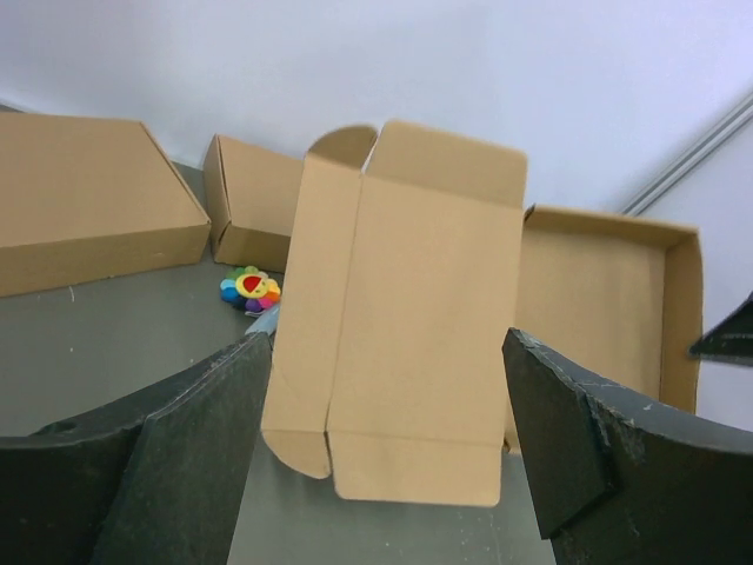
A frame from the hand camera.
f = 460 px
Along the gripper's pointing direction, the flower toy near (x=250, y=288) lies ahead of the fingertips by 268 mm.
The side of the gripper that the box near (x=98, y=206) is on is the left.
For alignment with the flower toy near (x=250, y=288), the direction of travel is left.
